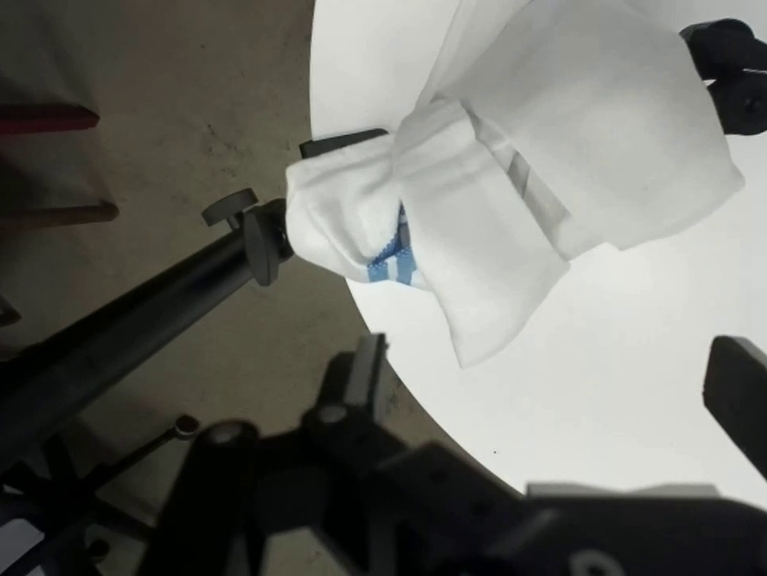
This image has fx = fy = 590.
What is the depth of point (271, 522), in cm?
11.1
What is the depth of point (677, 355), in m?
0.563
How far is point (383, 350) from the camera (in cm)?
14.6
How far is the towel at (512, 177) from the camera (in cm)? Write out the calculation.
Actual span ~ 16.8 cm
Endpoints: (356, 279), (691, 61)
Span in pixels = sqrt((691 - 356)**2 + (279 - 61)**2) = 400 px
Depth = focal length * actual span / span in pixels = 590 * 16.8 / 400 = 24.8 cm
